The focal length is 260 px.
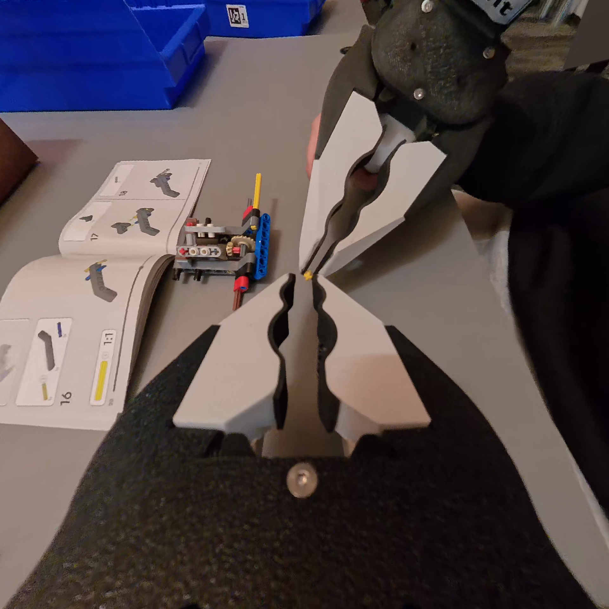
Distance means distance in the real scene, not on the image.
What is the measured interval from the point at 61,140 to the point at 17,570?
1.347 feet

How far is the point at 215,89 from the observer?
363 mm

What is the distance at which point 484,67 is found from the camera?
0.444ft

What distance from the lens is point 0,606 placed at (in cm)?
11.7

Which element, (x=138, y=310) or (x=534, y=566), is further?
(x=138, y=310)

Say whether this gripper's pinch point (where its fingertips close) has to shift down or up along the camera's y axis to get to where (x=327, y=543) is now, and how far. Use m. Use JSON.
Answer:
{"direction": "down", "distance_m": 0.054}

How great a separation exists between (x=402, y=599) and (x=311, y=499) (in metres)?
0.018

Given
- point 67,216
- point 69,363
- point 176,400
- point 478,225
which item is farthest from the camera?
point 478,225

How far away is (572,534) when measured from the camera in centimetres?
12.3

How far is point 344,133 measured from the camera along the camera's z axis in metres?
0.142

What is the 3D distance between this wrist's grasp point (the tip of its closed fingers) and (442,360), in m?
0.104

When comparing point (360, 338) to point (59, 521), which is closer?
point (360, 338)

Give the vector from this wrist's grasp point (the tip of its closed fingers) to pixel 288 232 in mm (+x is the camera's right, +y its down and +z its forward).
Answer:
(-14, -50, 74)

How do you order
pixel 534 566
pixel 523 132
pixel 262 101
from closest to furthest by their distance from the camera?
1. pixel 534 566
2. pixel 523 132
3. pixel 262 101

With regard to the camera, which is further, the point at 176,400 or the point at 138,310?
the point at 138,310

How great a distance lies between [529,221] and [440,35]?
19.3 centimetres

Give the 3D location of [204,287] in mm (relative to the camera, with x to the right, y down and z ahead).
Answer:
(-79, -14, 201)

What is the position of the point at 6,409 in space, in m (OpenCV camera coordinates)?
(-0.184, 0.065, 0.158)

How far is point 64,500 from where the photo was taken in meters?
0.137

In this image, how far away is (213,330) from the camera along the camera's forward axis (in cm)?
9.4

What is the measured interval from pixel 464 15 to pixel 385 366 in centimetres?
18.6

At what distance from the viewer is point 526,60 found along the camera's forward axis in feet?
6.217

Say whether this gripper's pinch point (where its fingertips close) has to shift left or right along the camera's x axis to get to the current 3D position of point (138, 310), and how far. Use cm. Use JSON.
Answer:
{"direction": "left", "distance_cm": 11.0}

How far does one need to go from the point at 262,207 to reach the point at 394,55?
144mm

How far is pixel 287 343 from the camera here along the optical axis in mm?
176

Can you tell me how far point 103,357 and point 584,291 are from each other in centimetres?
32.3

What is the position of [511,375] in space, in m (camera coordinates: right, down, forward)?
(0.130, 0.044, 0.160)
